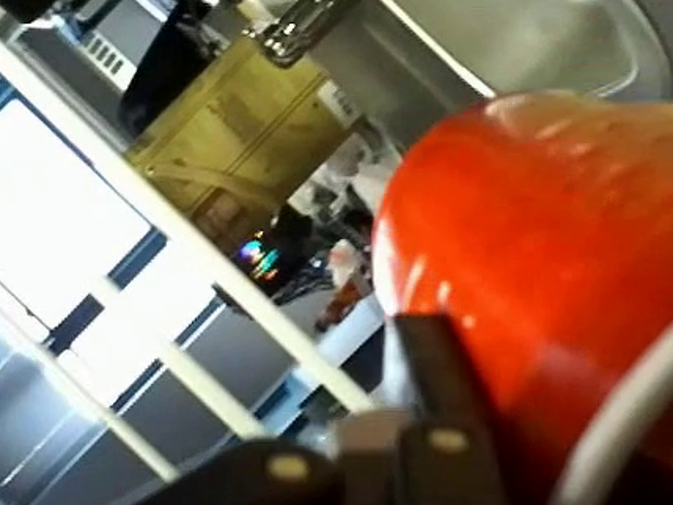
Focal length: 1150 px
In terms of distance to the camera, between pixel (489,504) and pixel (46,283) the larger belongs to pixel (46,283).
The camera sees pixel (403,381) at a depth of 6.0 inches.
Pixel (0,150) is farther from the camera than pixel (632,390) by 221.6 inches.
By my estimate, pixel (642,123) is 6.7 inches from the camera.
The scene depth at pixel (426,235) is 7.3 inches.
As the crow flies, pixel (46,283) to pixel (0,150) is 28.3 inches.
